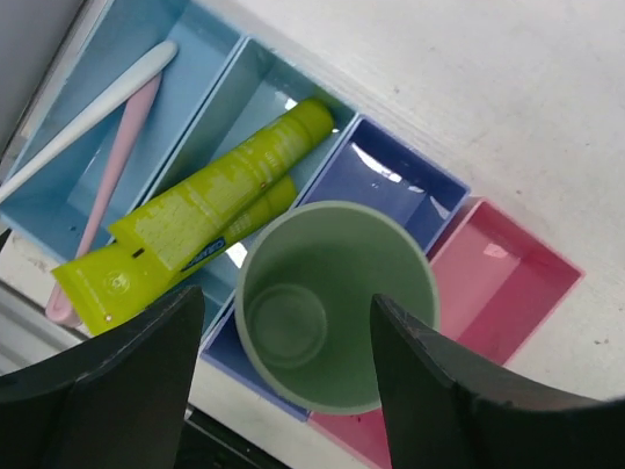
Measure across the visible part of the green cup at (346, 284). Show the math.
Real span ≈ 8.5 cm
Edge pixels: (271, 384), (393, 222)
Apparent span = sqrt((393 - 271)^2 + (384 - 222)^2) = 203 px
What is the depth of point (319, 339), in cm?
30.5
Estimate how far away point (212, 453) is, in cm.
34.9
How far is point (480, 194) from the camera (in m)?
0.32
